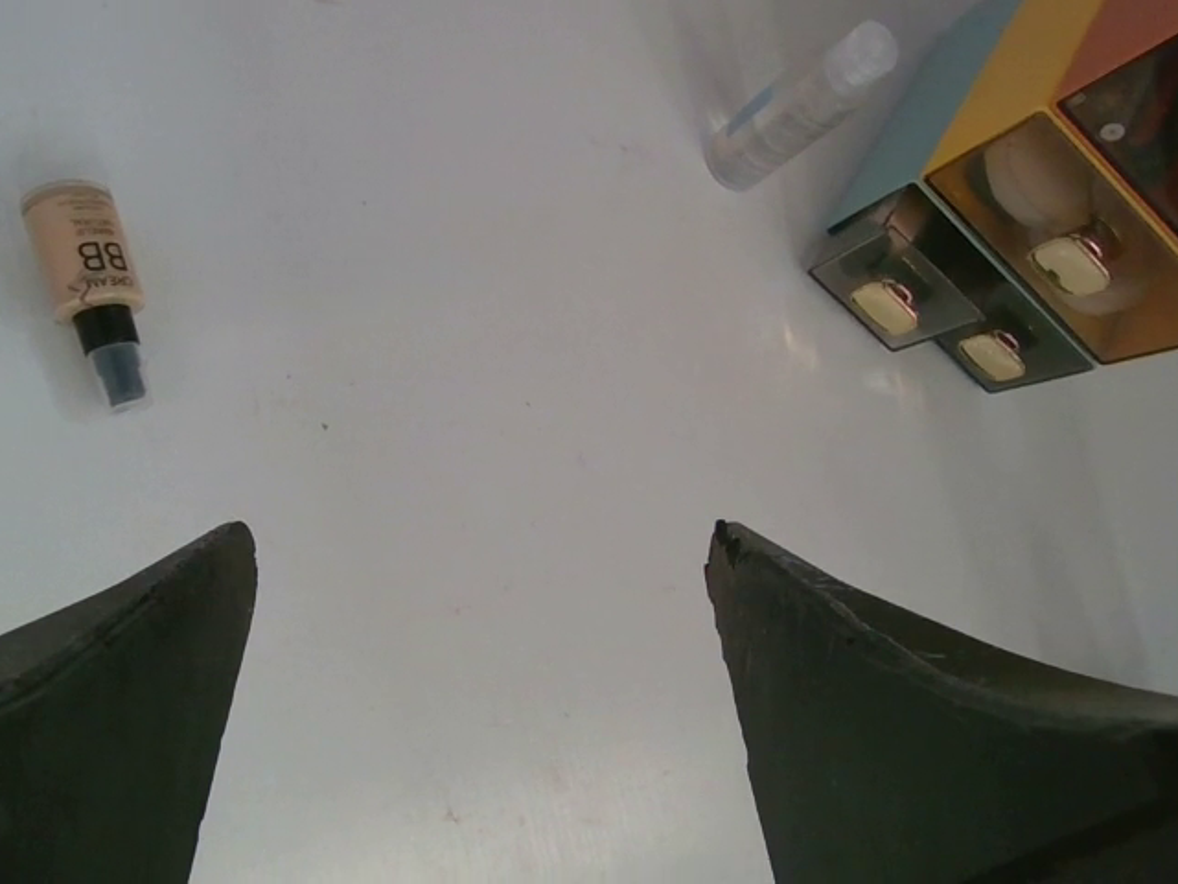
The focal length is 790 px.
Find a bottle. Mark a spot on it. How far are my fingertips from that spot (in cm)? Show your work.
Where the fingertips would meet: at (479, 539), depth ≈ 14.9 cm
Bottle: at (812, 100), depth ≈ 41.0 cm
Ahead = object depth - fingertip depth = 41.0 - 14.9 = 26.1 cm
Right of the fingertips ≈ 17.1 cm
Down from the fingertips ≈ -19.7 cm
Distance = sqrt(ahead^2 + right^2 + down^2) = sqrt(26.1^2 + 17.1^2 + (-19.7)^2) = 36.9 cm
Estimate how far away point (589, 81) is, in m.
0.466
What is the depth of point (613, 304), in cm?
44.4
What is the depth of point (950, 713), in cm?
7.1
